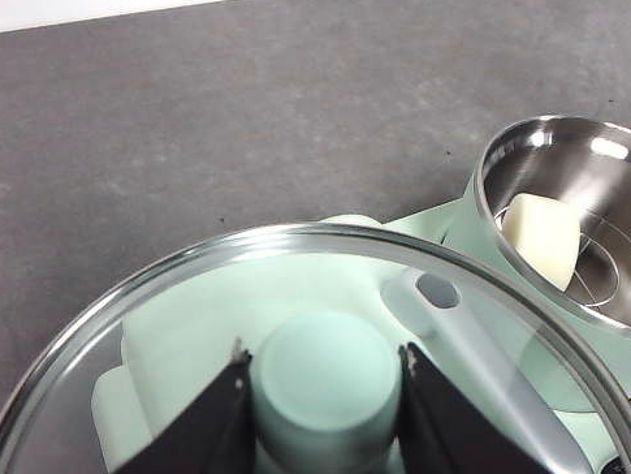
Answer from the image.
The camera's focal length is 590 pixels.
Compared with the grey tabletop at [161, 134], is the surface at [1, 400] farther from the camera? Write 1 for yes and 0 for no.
0
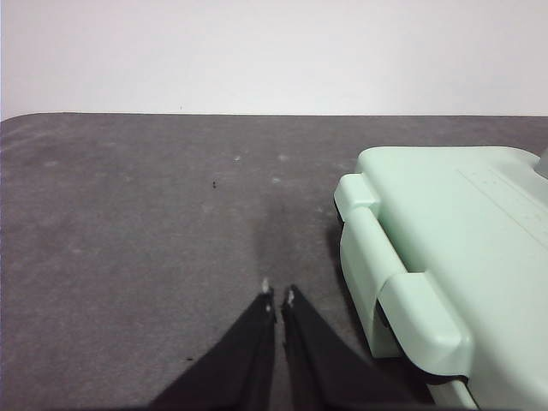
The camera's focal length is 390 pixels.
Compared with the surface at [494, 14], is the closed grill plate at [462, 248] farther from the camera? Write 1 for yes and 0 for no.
0
